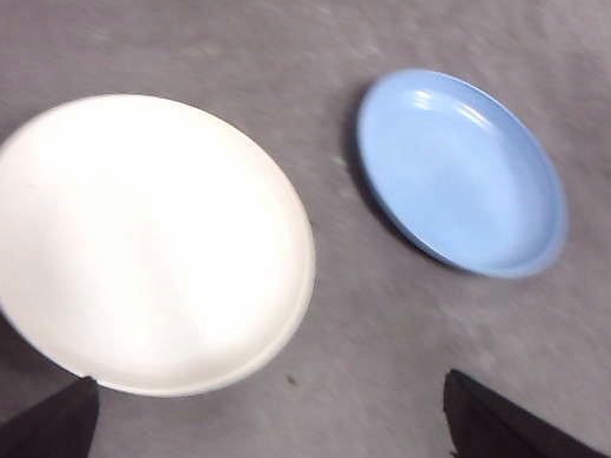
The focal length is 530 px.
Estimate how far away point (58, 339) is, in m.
0.292
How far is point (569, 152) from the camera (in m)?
0.565
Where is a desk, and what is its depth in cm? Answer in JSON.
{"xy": [358, 449], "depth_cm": 34.4}
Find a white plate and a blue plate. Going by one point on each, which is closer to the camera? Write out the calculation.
White plate: pixel (145, 243), depth ≈ 34.8 cm
Blue plate: pixel (463, 172), depth ≈ 48.3 cm
Compare the depths: 34.8 < 48.3
Answer: white plate
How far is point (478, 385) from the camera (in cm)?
11.2
